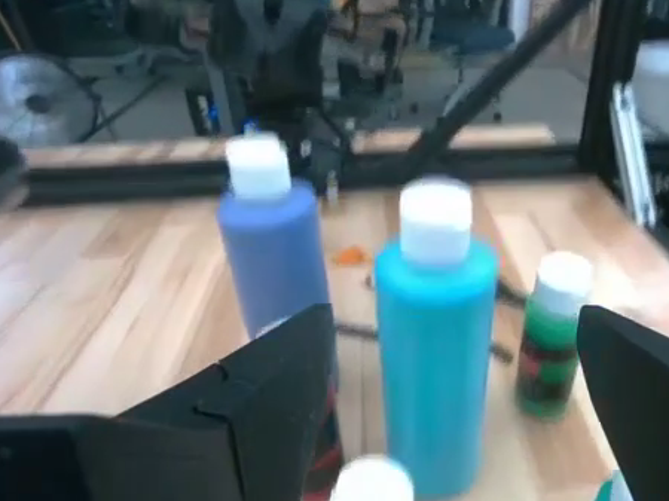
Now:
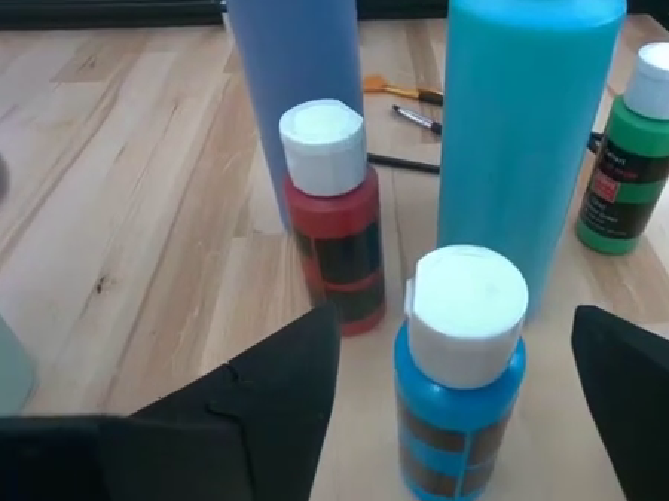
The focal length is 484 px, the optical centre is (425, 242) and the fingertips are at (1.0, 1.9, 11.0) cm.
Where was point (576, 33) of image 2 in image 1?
[466, 298]
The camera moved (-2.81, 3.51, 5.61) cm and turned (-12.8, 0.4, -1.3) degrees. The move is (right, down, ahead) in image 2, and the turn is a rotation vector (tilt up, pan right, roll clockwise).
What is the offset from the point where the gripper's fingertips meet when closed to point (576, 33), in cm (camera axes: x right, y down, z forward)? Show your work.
In image 1: (466, 298)
Lens distortion: small
Corrected for the turn = (466, 298) rotated by (12.8, -0.4, 1.3) degrees = (462, 190)
Shift in y = 190 − 33 = 157 px
Pixels from centre = 190 − 242 = -52 px
Depth = (focal length × move down − pixels from centre × move ahead) / shift = (484 × 3.51 − (-52) × 5.61) / 157 = (1698.84 − (-291.72)) / 157 = 1990.56 / 157 = 12.7 cm
Right of the camera = (x − centre x) × depth / focal length = (576 − 425) × 12.7 / 484 = 4.0 cm
Down from the camera = (y − centre y) × depth / focal length = (33 − 242) × 12.7 / 484 = -5.5 cm
From the fingertips = (right, down, depth) − fingertips = (4.0, -5.5, 12.7) − (1.0, 1.9, 11.0) = (3.0, -7.4, 1.7) cm
Between the fingers? no
